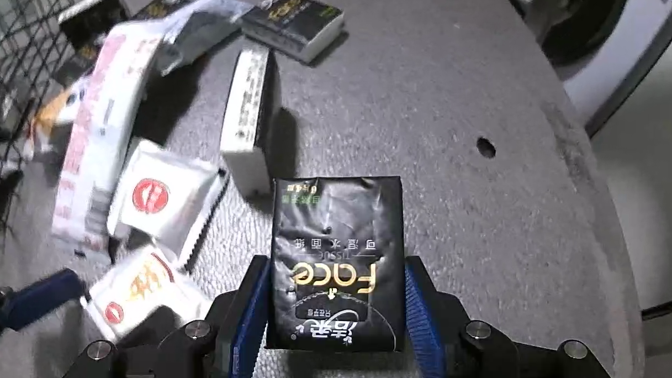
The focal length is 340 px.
Query: Would you be wrong to say the white snack pack at pixel (167, 195) is in neither the centre nor the left of the picture?
Result: yes
Query: If a tool sweeps the black tissue pack at pixel (338, 232) rightward in the camera image, does the black tissue pack at pixel (338, 232) get closer to the white snack pack at pixel (167, 195)?
Result: no
